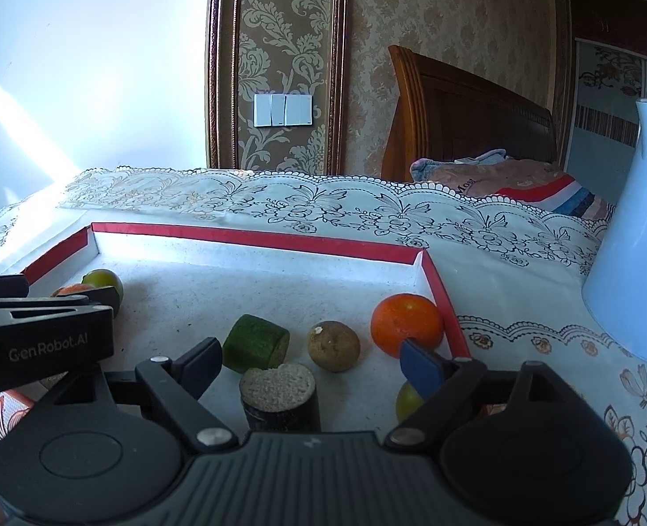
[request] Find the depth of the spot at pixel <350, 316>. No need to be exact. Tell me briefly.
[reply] The depth is 9 inches.
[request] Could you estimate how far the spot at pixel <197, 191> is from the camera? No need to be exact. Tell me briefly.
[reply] Around 18 inches.
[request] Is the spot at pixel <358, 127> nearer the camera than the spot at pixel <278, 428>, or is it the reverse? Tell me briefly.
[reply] It's the spot at pixel <278, 428>.
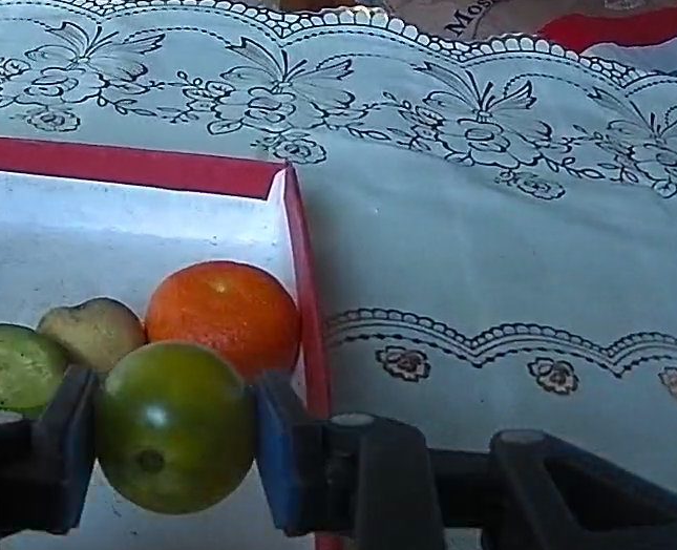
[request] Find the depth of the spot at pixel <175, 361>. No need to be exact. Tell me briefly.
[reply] The depth is 5 inches.
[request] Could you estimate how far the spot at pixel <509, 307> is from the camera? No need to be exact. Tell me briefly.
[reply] Around 11 inches.
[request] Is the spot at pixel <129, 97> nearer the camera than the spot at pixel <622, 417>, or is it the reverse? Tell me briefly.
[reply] It's the spot at pixel <622, 417>.
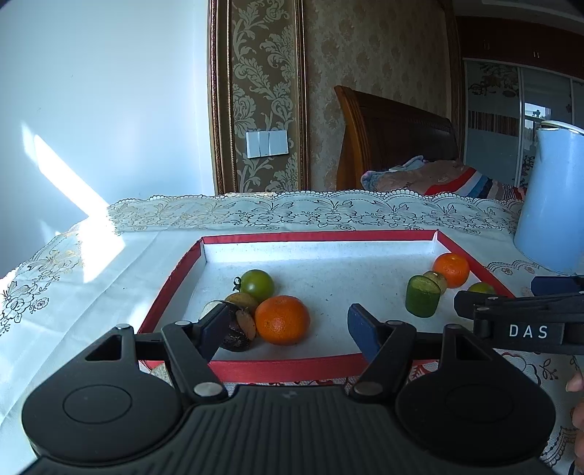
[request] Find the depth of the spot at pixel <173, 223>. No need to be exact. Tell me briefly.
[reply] The depth is 19 inches.
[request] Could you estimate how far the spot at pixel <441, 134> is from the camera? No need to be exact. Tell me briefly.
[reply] Around 75 inches.
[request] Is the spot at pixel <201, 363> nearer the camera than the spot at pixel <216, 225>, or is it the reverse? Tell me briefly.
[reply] It's the spot at pixel <201, 363>.
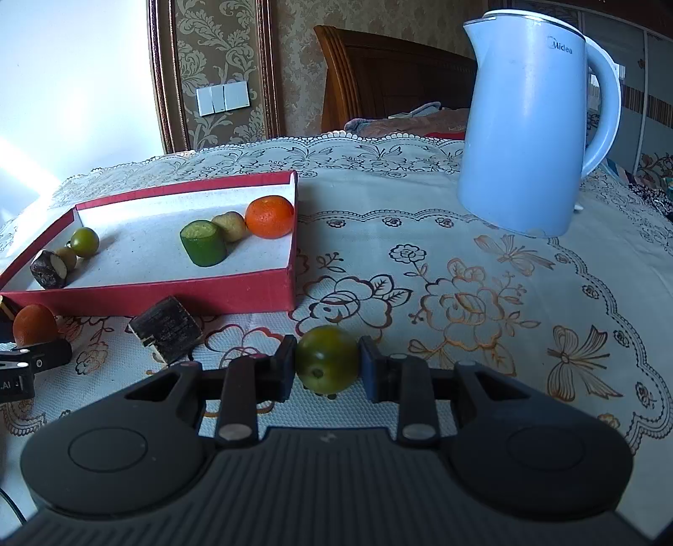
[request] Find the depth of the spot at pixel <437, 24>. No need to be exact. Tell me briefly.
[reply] The depth is 55 inches.
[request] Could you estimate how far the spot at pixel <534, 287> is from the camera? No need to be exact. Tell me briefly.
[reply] Around 8 inches.
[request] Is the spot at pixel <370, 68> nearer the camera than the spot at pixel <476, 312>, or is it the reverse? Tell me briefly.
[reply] It's the spot at pixel <476, 312>.
